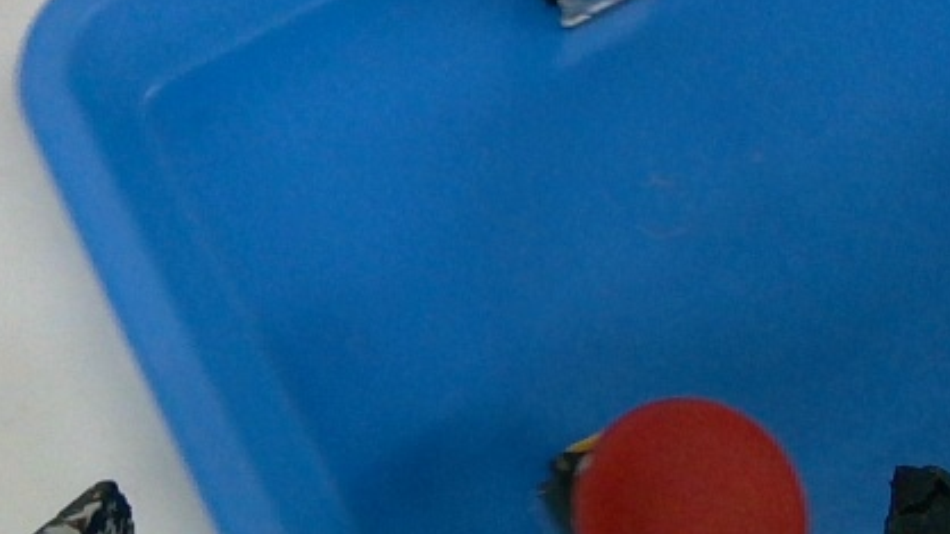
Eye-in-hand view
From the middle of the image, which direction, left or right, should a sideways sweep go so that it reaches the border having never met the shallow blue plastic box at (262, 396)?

Right.

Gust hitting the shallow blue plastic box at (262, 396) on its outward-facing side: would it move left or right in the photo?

Right.

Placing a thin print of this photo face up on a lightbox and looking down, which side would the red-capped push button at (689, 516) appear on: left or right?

Right.

